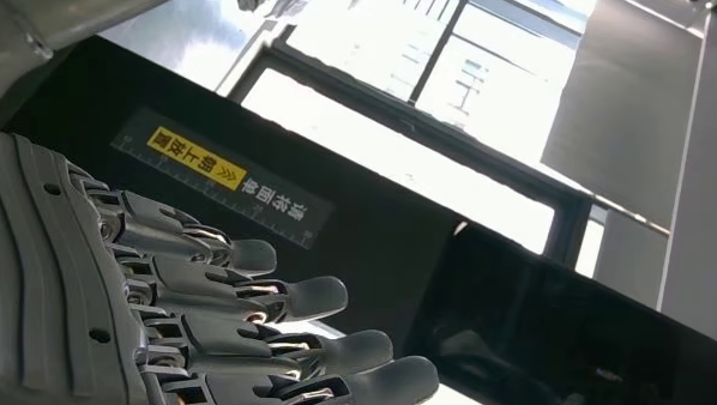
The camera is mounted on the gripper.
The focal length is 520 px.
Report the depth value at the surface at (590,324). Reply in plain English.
Roughly 43.2 cm.
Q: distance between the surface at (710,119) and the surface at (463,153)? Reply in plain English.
I get 120.1 cm.
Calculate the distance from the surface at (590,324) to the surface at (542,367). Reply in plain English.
They're about 5.6 cm apart.
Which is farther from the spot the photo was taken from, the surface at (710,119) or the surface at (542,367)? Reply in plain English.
The surface at (710,119) is deeper.
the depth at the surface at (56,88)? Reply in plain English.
Roughly 43.0 cm from the viewpoint.
